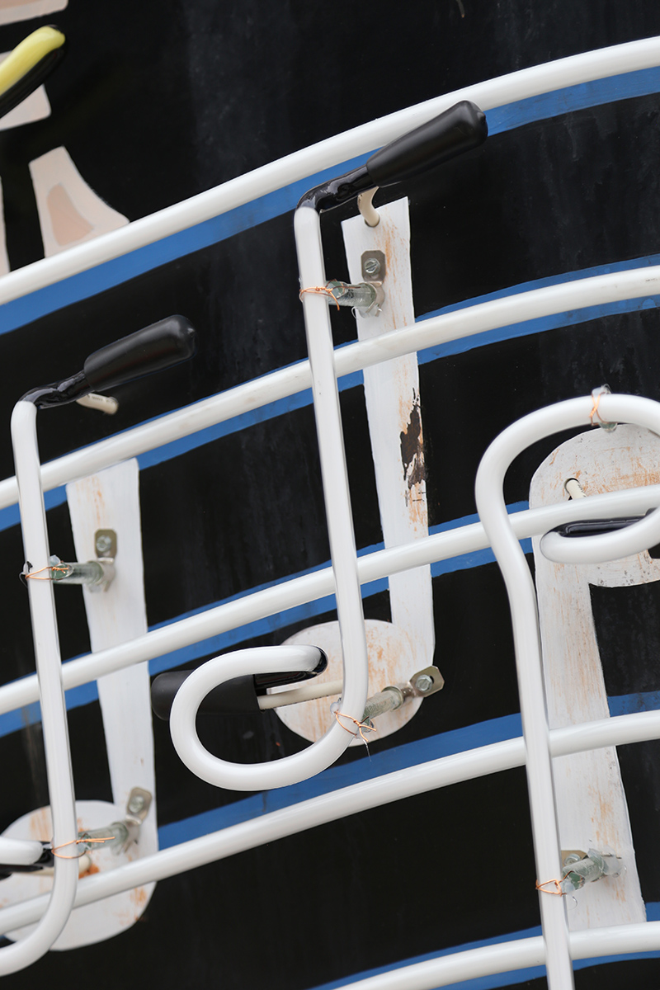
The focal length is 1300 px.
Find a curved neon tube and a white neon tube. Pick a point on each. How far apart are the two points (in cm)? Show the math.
Curved neon tube: at (248, 771), depth ≈ 67.1 cm
White neon tube: at (334, 492), depth ≈ 68.8 cm
Offset across the image ≈ 15.1 cm
Depth offset = 68.8 − 67.1 = 1.7 cm
Distance = √(offset across the image² + depth offset²) = √(15.1² + 1.7²) = 15.2 cm
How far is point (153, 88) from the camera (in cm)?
83.4
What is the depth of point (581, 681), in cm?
73.8
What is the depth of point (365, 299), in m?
0.761
